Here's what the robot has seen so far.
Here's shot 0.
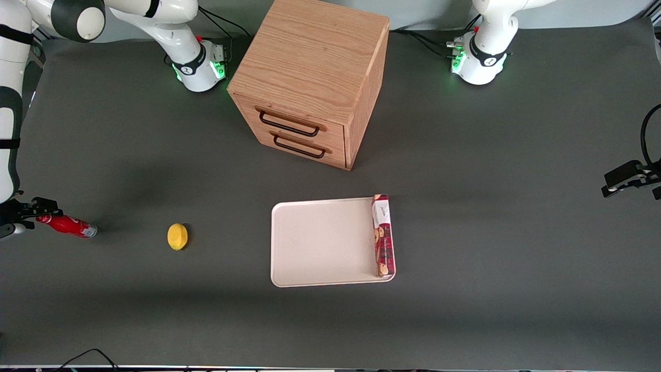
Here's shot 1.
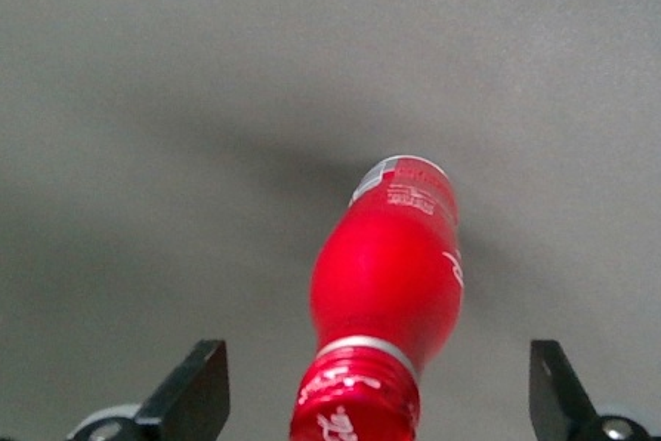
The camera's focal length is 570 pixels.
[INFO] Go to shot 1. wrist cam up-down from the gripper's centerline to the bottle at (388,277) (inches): 0.8 up
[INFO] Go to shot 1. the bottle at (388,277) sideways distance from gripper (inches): 0.2 to the right
